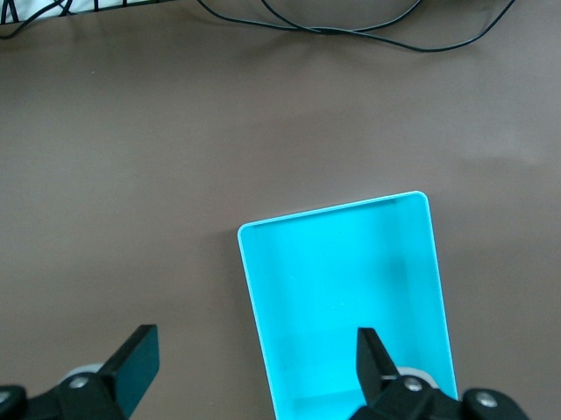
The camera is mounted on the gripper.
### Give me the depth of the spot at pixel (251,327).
537 mm

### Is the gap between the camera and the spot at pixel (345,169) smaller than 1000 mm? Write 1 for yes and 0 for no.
1

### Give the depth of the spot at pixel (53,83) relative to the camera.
511 mm

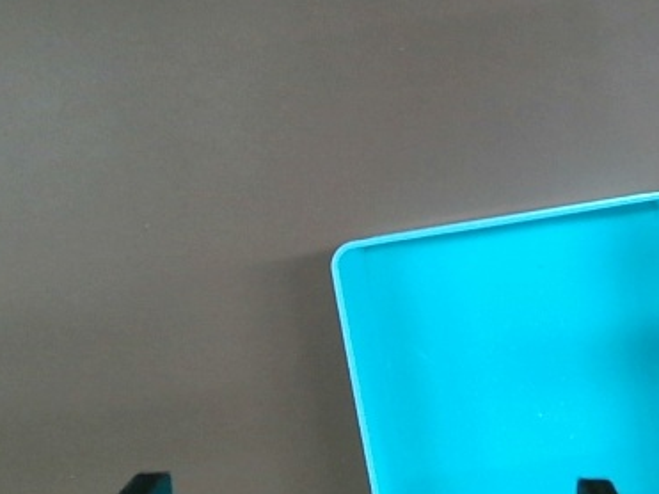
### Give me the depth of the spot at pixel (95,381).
545 mm

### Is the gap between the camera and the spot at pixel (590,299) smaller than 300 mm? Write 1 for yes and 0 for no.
0

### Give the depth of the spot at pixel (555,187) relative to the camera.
484 mm

